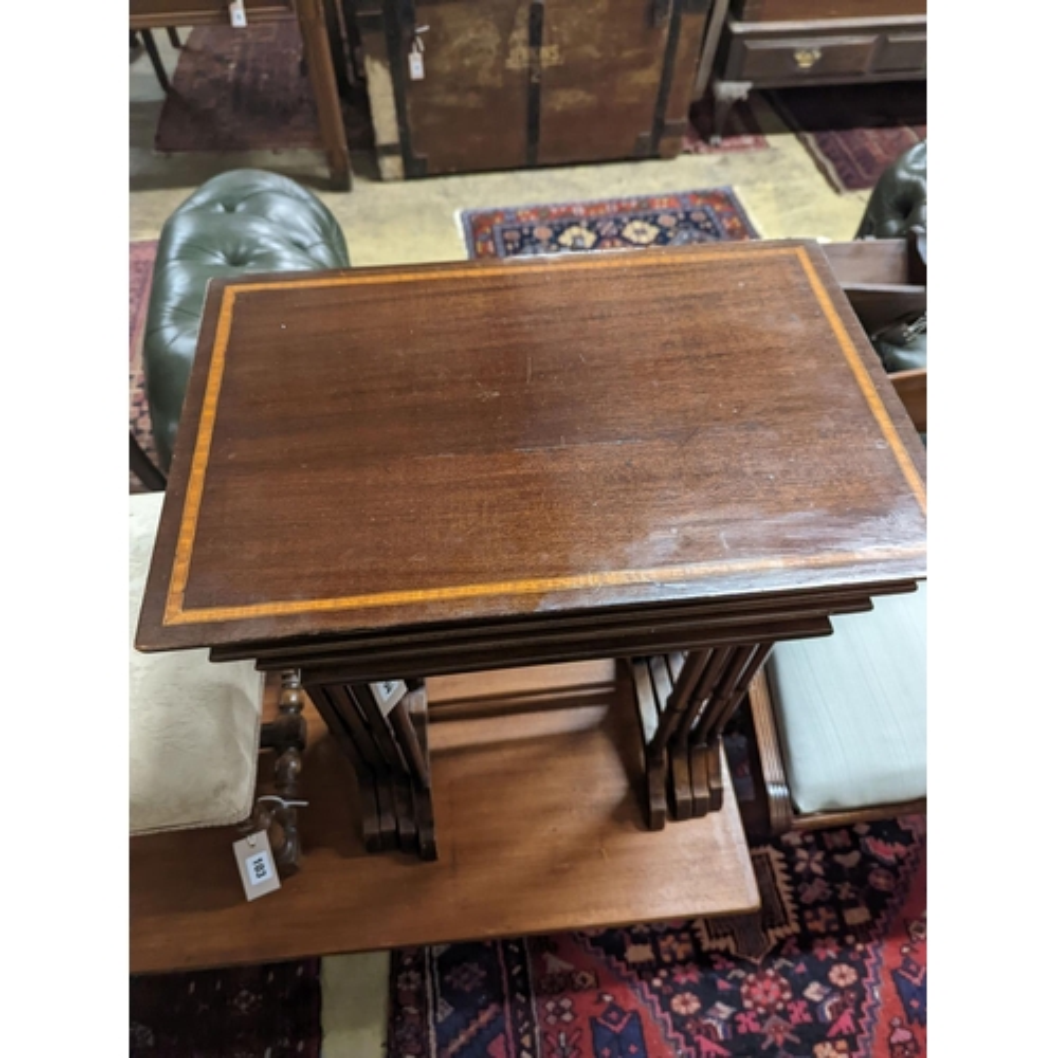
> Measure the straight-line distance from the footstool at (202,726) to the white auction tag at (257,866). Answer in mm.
164 mm
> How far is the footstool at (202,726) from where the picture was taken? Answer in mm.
870 mm
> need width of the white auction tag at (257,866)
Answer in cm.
3.1 cm
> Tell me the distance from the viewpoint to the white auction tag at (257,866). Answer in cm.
95.2 cm
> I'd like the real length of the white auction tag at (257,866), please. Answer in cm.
5.6 cm
